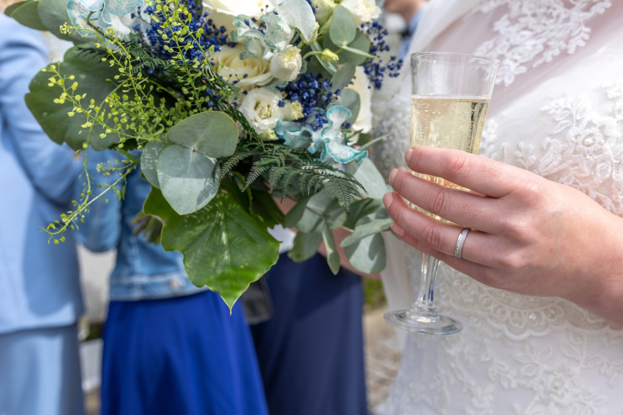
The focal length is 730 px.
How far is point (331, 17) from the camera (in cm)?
48.0
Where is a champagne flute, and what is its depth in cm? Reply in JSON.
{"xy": [444, 127], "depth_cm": 45.7}
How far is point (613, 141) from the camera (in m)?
0.468
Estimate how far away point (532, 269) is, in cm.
44.9
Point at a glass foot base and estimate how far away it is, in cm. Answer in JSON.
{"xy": [423, 322], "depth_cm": 49.9}
